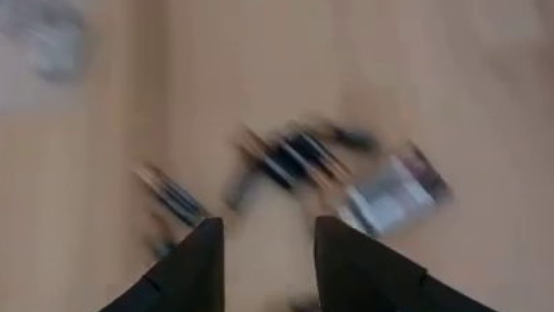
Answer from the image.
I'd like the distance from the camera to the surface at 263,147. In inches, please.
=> roughly 10.5 inches
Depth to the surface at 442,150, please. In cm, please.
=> roughly 27.9 centimeters
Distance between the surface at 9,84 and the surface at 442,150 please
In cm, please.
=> roughly 28.6 centimeters
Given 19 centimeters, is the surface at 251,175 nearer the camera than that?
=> nope
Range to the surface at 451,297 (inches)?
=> roughly 2.7 inches
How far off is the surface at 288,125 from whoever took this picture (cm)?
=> roughly 28.4 centimeters
